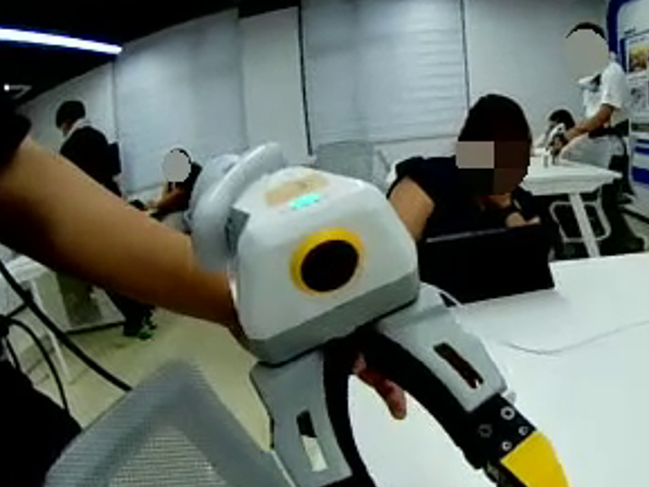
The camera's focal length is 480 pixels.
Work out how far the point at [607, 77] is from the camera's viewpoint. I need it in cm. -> Approx. 225.5 cm.
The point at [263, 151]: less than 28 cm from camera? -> Yep.
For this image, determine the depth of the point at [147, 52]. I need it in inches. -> Approx. 189.2 in.
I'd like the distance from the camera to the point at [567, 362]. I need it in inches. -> Approx. 18.9 in.
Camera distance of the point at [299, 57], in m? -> Approx. 4.598 m.
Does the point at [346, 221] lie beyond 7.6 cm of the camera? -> Yep.
